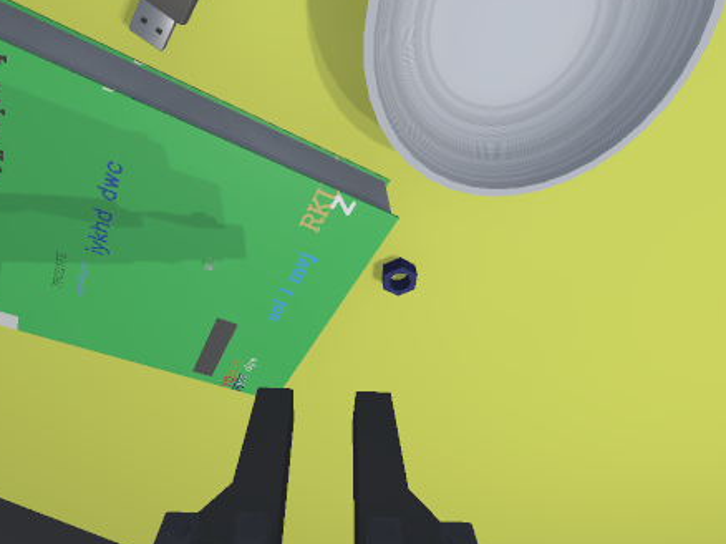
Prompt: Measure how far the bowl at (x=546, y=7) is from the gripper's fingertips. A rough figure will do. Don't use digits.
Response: fifteen centimetres

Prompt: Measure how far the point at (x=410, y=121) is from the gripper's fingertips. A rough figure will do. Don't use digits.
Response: eleven centimetres

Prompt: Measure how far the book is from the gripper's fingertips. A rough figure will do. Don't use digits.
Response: twelve centimetres

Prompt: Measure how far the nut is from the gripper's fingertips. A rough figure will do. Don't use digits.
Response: twelve centimetres

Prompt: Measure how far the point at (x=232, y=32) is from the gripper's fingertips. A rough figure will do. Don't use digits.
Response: thirteen centimetres

